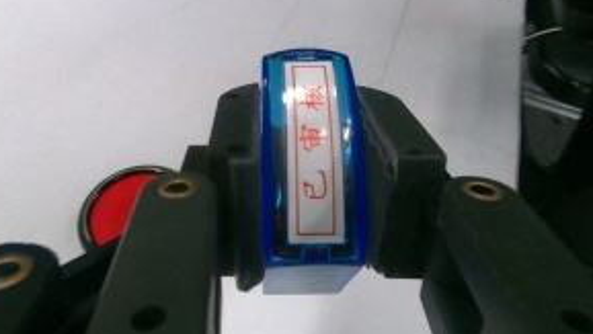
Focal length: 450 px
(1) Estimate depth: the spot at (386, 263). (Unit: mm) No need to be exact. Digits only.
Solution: 95
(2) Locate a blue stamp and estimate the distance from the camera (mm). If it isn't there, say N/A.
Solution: (308, 175), 99 millimeters
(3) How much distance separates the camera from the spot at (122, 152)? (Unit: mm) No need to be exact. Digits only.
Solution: 281
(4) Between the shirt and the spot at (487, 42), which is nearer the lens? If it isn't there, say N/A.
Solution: N/A
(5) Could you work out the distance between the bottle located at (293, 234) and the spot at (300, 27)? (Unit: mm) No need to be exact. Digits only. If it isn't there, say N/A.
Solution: N/A
